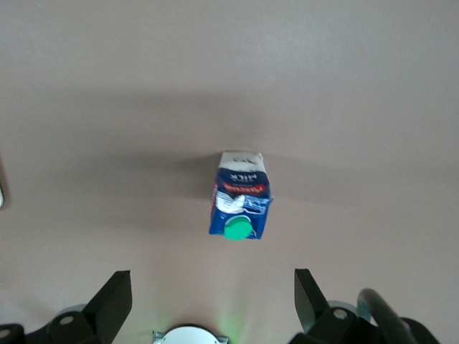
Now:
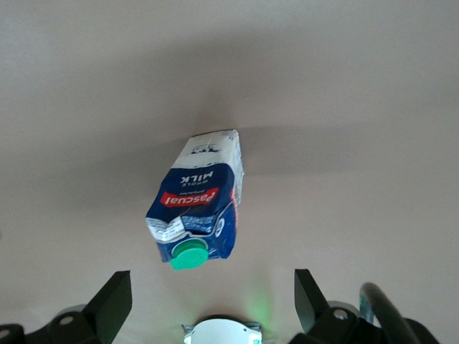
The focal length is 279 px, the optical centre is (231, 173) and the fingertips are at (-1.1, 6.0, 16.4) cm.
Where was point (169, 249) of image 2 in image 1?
[226, 220]
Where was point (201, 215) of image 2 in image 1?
[259, 197]
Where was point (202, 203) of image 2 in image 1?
[254, 192]
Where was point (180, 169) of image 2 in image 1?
[227, 169]
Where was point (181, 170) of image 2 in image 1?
[229, 170]
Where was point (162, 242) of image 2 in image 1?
[224, 212]
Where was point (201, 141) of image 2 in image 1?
[237, 155]
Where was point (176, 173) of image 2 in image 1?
[226, 171]
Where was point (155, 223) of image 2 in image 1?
[224, 196]
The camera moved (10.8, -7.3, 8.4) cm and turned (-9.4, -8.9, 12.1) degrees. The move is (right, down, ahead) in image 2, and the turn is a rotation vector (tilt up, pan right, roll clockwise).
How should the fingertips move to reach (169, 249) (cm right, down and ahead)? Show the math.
In image 1: (226, 220)
Lens distortion: small
With the camera's turn undone = (226, 220) rotated by (9.4, 8.9, -12.1) degrees = (274, 170)
Disparity in x = 274 - 169 = 105 px
Pixels from centre = 274 - 231 = 43 px
Depth = (focal length × move right - pixels from centre × move ahead) / disparity = (279 × 10.8 - 43 × 8.4) / 105 = (3013.2 - 361.2) / 105 = 2652 / 105 = 25.3 cm
Right of the camera = (x - centre x) × depth / focal length = (169 - 231) × 25.3 / 279 = -5.6 cm
Down from the camera = (y - centre y) × depth / focal length = (249 - 173) × 25.3 / 279 = 6.9 cm
Offset = (right, down, depth) - fingertips = (-5.6, 6.9, 25.3) - (-1.1, 6.0, 16.4) = (-4.5, 0.9, 8.9) cm
Is that point where the fingertips would close? no
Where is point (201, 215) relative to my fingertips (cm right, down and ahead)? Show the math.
In image 1: (259, 197)
Lens distortion: small
With the camera's turn undone = (259, 197) rotated by (9.4, 8.9, -12.1) degrees = (303, 140)
Disparity in x = 303 - 201 = 102 px
Pixels from centre = 303 - 231 = 72 px
Depth = (focal length × move right - pixels from centre × move ahead) / disparity = (279 × 10.8 - 72 × 8.4) / 102 = (3013.2 - 604.8) / 102 = 2408.4 / 102 = 23.6 cm
Right of the camera = (x - centre x) × depth / focal length = (201 - 231) × 23.6 / 279 = -2.5 cm
Down from the camera = (y - centre y) × depth / focal length = (215 - 173) × 23.6 / 279 = 3.6 cm
Offset = (right, down, depth) - fingertips = (-2.5, 3.6, 23.6) - (-1.1, 6.0, 16.4) = (-1.4, -2.4, 7.2) cm
Is that point where the fingertips would close? no
